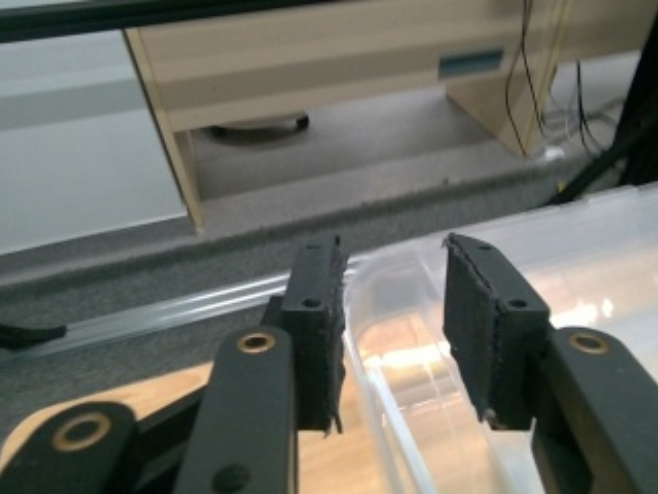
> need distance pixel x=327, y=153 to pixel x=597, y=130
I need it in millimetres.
roughly 1018 mm
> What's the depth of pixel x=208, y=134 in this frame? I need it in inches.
roughly 71.4 in
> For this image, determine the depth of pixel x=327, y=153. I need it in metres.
roughly 1.668 m
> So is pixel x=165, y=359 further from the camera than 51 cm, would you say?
yep
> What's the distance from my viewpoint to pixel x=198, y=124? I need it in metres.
roughly 1.197 m
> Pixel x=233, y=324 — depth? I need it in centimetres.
roughly 113.2 cm
